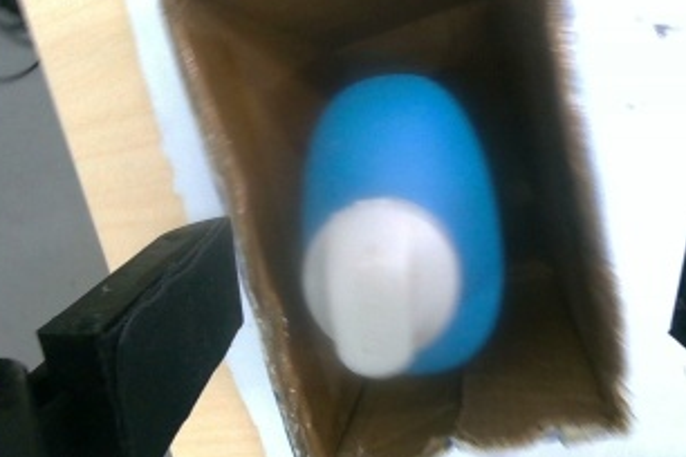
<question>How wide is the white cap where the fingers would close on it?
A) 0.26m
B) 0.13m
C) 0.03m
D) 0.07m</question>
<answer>C</answer>
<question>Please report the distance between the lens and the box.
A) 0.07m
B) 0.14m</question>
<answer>B</answer>
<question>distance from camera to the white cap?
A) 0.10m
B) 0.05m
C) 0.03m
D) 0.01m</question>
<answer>A</answer>
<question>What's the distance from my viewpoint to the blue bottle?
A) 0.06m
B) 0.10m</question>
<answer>B</answer>
